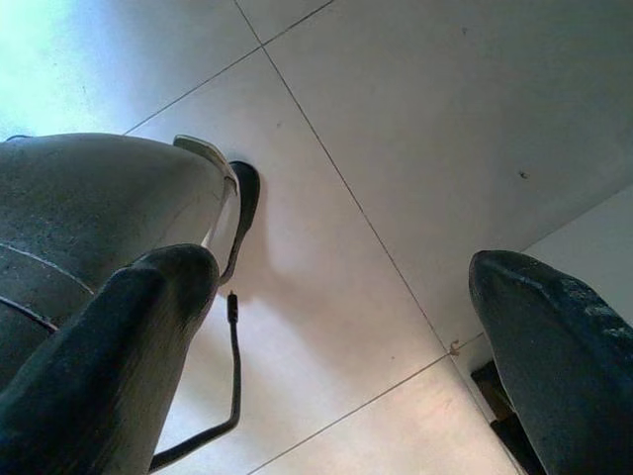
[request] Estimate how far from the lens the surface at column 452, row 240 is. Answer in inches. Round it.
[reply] 25in
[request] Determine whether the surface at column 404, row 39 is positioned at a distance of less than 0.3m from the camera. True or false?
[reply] false
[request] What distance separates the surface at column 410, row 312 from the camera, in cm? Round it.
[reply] 65cm
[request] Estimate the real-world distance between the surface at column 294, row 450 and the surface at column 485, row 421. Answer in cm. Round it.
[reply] 33cm
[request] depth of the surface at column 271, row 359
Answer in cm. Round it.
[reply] 65cm
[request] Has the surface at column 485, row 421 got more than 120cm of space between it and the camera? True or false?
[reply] false
